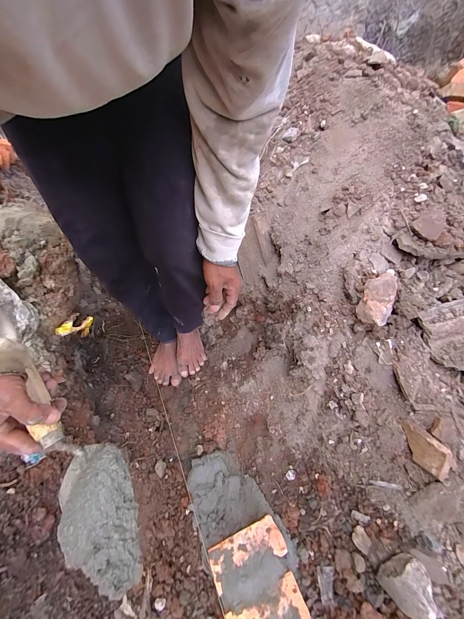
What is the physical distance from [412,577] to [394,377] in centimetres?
35.1

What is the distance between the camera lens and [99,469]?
0.31 m

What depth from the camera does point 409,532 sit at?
0.52 meters

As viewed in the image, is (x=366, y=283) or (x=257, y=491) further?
(x=257, y=491)

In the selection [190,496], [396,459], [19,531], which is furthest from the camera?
[190,496]

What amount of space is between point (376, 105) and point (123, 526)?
87.4 cm

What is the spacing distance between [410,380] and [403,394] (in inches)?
1.73

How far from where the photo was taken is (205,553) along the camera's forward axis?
564 millimetres

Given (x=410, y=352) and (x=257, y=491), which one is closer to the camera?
(x=410, y=352)

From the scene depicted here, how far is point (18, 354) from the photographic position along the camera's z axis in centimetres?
30.0

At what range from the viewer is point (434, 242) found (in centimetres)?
52.7

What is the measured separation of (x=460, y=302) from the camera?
56.2 cm

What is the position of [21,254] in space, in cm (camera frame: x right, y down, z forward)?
(-48.8, -12.6, 59.8)

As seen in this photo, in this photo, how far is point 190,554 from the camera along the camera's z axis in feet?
1.89

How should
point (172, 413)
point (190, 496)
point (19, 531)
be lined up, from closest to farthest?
point (19, 531), point (190, 496), point (172, 413)

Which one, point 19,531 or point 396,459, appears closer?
point 19,531

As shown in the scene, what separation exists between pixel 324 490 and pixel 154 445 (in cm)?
44.2

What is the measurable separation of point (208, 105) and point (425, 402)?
678 millimetres

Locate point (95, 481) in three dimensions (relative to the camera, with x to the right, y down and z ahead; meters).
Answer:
(-0.160, 0.201, 0.303)

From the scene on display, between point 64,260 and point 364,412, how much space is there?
2.603ft

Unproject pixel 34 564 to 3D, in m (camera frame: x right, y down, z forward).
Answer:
(-0.335, 0.432, 0.438)

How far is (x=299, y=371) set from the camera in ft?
2.09

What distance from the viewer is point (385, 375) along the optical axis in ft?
1.93
